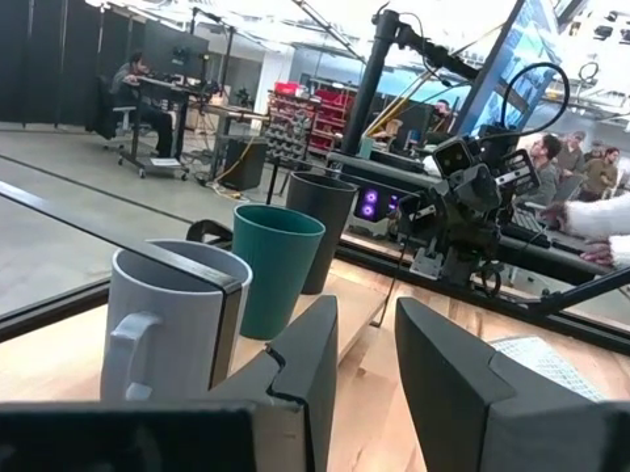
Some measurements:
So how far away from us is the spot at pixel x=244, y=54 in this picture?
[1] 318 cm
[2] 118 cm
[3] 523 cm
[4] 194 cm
3
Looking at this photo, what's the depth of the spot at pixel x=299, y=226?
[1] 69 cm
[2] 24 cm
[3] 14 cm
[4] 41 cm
4
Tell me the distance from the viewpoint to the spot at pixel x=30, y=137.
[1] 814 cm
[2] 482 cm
2
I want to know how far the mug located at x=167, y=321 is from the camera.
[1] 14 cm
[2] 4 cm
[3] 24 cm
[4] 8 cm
3
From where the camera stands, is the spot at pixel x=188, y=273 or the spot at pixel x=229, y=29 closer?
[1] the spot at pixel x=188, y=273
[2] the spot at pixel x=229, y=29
1
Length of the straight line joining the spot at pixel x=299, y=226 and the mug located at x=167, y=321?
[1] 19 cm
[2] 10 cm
1
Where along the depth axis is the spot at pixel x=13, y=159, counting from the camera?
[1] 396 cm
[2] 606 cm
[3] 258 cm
1
